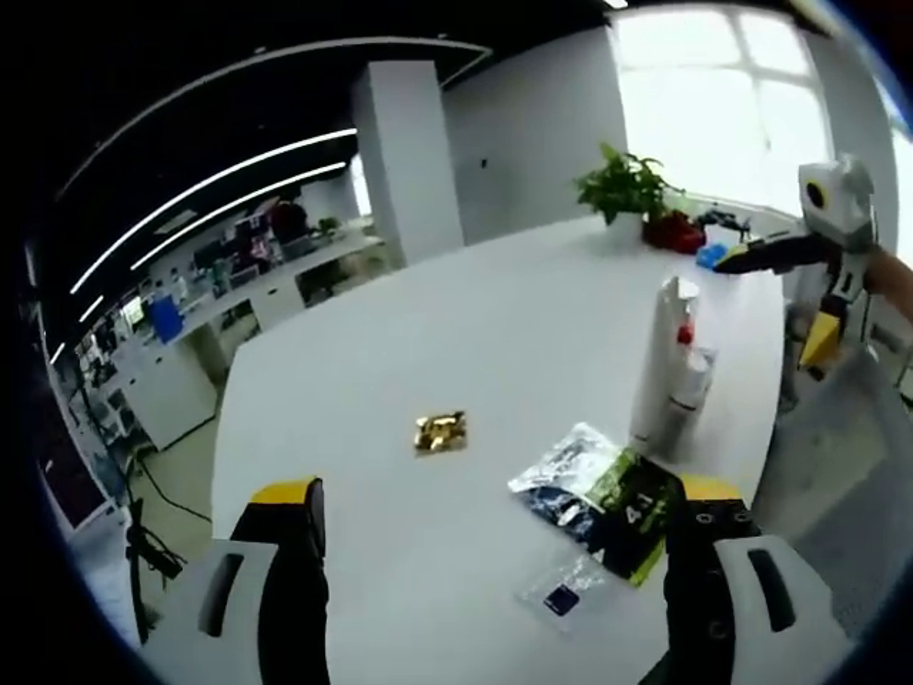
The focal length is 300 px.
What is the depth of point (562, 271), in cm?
80.4
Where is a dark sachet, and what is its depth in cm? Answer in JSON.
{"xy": [625, 511], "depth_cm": 22.7}
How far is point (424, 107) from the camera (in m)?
2.046
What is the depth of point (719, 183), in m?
1.401
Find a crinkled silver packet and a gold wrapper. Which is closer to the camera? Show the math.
Crinkled silver packet: at (564, 468), depth ~ 28.6 cm
Gold wrapper: at (442, 430), depth ~ 36.7 cm
Compare the depths: 28.6 < 36.7
Answer: crinkled silver packet
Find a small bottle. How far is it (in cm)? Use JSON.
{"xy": [695, 383], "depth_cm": 20.8}
